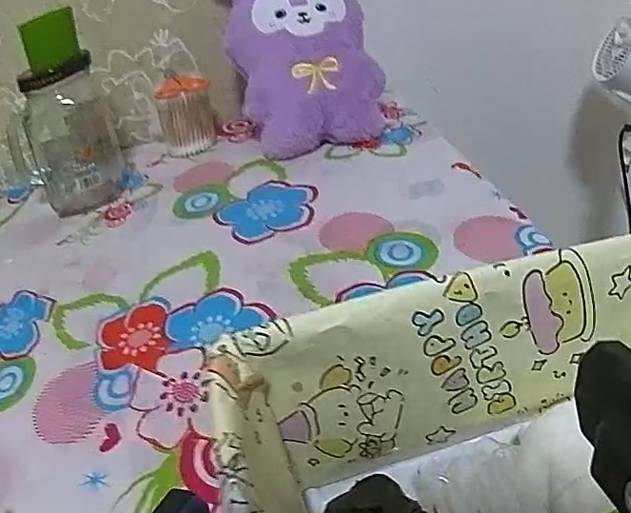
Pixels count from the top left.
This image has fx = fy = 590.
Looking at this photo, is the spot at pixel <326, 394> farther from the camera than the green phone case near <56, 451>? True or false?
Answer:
not in this picture
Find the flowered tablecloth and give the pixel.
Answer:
<66, 336>
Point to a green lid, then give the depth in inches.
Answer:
<49, 42>, 18 inches
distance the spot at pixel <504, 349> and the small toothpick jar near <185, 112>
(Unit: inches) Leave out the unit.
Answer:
18
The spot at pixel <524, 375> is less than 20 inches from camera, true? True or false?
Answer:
true
